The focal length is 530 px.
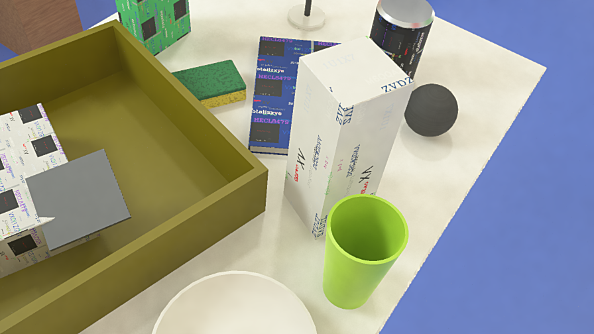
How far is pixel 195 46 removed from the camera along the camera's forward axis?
0.76 meters

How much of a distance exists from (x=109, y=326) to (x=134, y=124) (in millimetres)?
256

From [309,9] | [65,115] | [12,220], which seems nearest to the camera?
[12,220]

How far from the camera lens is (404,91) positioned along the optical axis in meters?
0.45

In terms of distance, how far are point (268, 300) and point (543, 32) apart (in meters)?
2.24

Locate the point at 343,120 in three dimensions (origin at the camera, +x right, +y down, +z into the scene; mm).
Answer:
(37, -37, 433)

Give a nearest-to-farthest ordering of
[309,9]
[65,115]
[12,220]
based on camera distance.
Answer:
1. [12,220]
2. [65,115]
3. [309,9]

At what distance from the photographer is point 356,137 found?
0.46m

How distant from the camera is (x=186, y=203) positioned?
23.22 inches

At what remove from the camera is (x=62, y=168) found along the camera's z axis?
51.7 cm

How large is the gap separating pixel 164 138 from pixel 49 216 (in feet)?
0.59

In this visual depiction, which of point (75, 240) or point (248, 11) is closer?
point (75, 240)

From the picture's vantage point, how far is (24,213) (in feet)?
1.64

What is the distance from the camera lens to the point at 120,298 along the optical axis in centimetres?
50.4

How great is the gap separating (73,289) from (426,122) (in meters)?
0.43

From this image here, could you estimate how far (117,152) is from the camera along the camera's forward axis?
0.63m

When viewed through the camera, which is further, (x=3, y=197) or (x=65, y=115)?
(x=65, y=115)

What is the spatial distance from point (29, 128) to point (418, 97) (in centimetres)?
44.1

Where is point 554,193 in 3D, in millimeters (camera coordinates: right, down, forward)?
(851, 87, 1765)

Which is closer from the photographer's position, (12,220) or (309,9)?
(12,220)

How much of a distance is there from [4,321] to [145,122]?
0.30 meters

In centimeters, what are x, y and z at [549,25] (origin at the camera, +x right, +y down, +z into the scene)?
(112.1, -62.7, 236.5)

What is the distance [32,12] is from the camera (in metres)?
1.76
